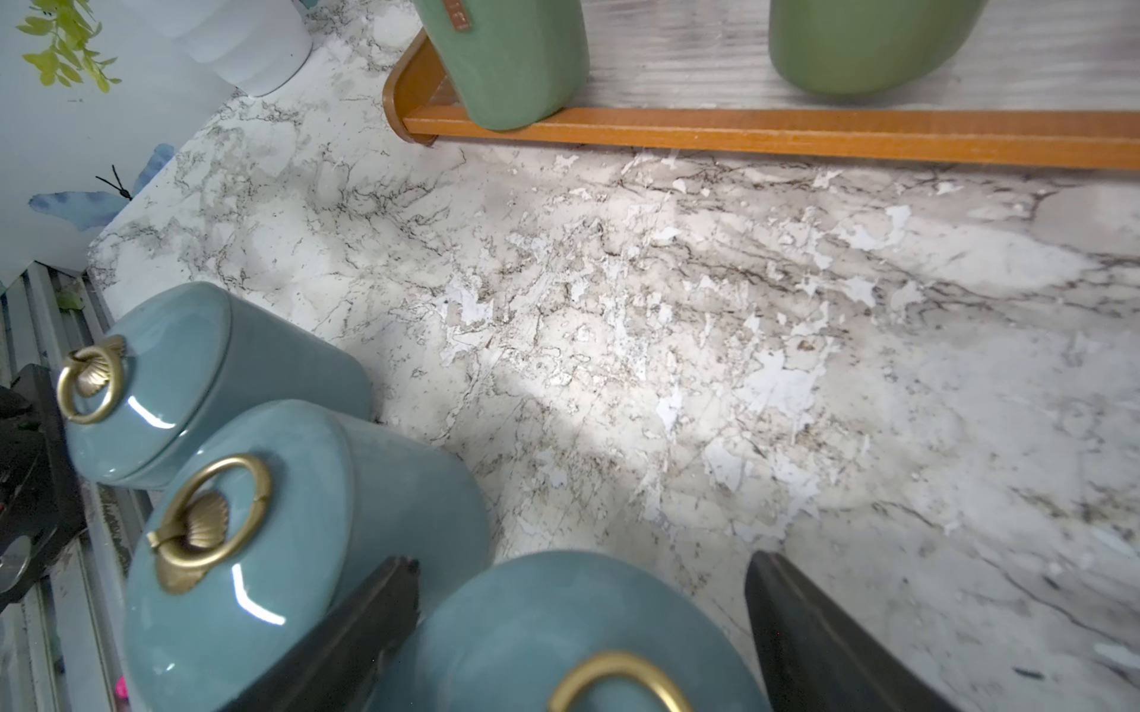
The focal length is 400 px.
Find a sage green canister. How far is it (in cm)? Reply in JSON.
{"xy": [512, 50], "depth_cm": 18.5}
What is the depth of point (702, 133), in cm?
17.5
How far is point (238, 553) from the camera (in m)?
0.09
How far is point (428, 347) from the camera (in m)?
0.21
